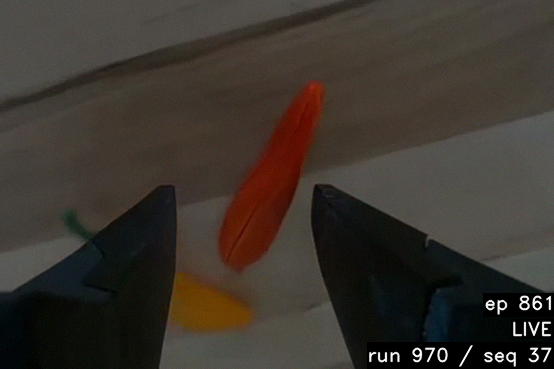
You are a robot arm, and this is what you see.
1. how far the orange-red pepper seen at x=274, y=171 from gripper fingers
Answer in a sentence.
It's 0.9 cm.
